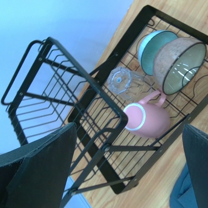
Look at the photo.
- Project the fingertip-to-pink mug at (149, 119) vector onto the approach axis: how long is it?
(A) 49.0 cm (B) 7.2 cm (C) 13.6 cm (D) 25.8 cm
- (C) 13.6 cm
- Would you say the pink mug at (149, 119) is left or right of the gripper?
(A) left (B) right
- (B) right
